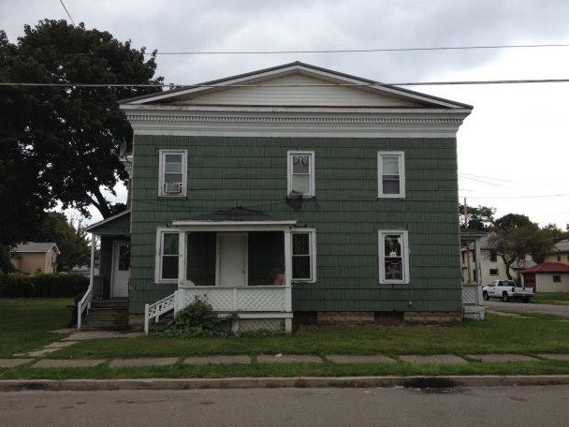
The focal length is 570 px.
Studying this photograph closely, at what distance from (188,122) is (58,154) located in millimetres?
11033

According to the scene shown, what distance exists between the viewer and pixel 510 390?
8.71 m

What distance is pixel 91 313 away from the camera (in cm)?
1787

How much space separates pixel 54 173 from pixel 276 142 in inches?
534

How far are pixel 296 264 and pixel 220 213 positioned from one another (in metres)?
2.81

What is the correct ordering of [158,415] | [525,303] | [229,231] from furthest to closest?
[525,303], [229,231], [158,415]

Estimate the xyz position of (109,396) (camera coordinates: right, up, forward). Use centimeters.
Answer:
(-256, -268, 840)

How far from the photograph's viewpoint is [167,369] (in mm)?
9799

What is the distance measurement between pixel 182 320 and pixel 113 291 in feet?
20.2

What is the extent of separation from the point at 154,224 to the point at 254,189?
3.13 metres

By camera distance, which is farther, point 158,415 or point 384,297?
point 384,297

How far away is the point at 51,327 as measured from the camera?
703 inches

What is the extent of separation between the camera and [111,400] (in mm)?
8116

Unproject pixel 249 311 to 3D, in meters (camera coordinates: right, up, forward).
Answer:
(-0.94, -2.62, 15.31)

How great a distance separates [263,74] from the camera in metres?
17.9

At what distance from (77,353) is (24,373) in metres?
2.14

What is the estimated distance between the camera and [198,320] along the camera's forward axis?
1494cm

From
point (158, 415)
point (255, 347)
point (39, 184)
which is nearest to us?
point (158, 415)

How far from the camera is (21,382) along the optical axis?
8953 millimetres

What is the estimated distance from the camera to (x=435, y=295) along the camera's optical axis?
17.4 m

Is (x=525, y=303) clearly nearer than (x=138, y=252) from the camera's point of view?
No

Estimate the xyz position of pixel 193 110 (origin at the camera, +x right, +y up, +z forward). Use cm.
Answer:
(-275, 309, 1720)

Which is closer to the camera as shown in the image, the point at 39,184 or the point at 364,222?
the point at 364,222
